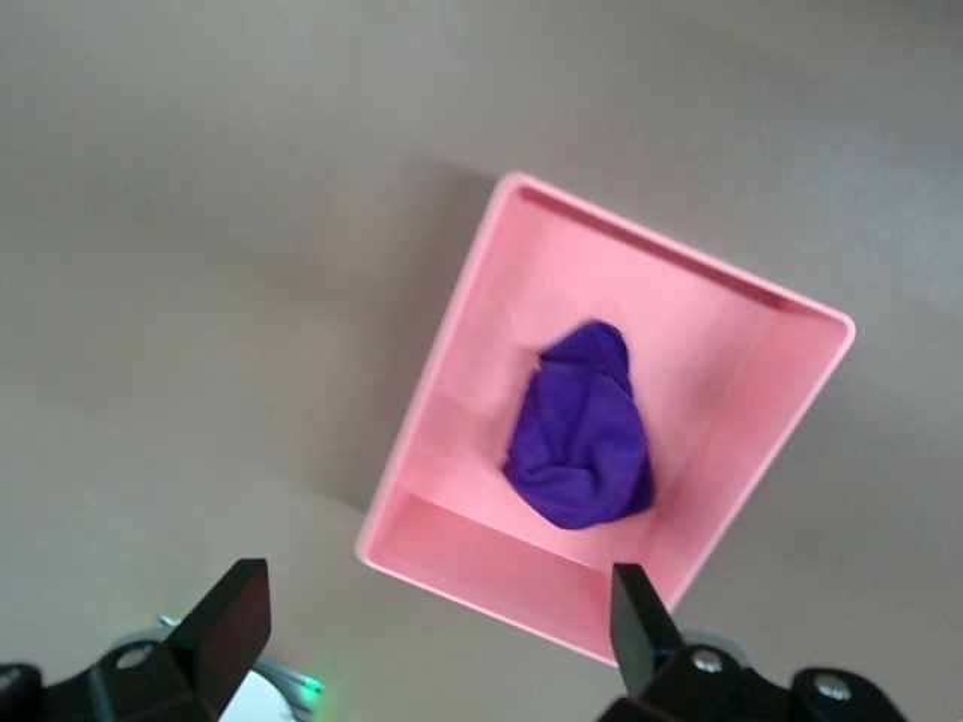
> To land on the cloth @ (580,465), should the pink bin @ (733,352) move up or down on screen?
Down
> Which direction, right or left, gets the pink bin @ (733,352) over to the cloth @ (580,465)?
Left
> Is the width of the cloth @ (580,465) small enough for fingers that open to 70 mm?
No
